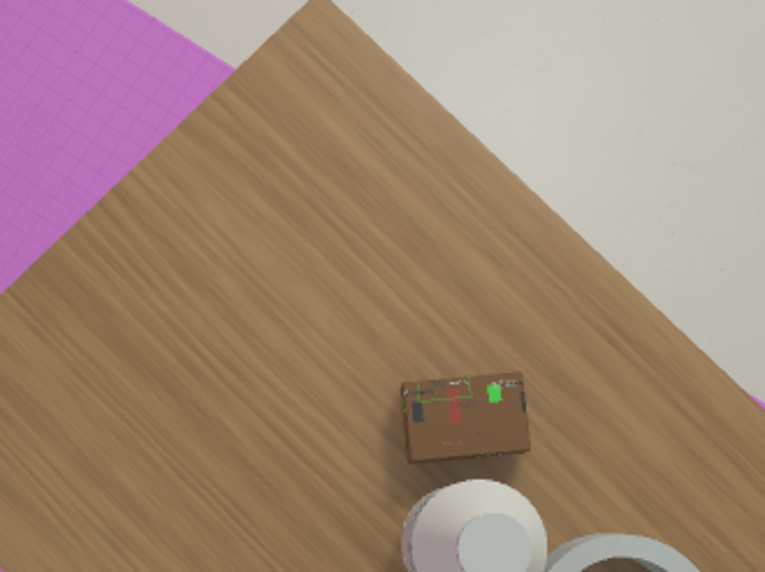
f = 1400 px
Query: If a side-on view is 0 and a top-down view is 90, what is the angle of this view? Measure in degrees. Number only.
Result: 80
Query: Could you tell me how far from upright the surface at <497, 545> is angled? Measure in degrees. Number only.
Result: 90
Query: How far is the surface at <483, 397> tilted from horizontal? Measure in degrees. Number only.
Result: 0
